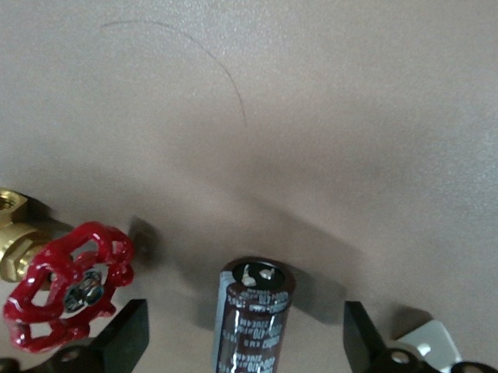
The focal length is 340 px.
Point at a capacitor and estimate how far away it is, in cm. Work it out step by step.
Position in the image: (251, 324)
Edge pixels: (216, 317), (284, 330)
Apparent size = sqrt((284 - 216)^2 + (330 - 317)^2) = 69 px
Real size ≈ 2.7 cm
Depth = focal length * real size / apparent size = 340 * 2.7 / 69 = 13.3 cm
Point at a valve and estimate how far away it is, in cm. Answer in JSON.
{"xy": [70, 280], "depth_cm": 11.3}
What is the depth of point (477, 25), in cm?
11.5
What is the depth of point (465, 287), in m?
0.144
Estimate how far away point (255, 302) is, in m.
0.123
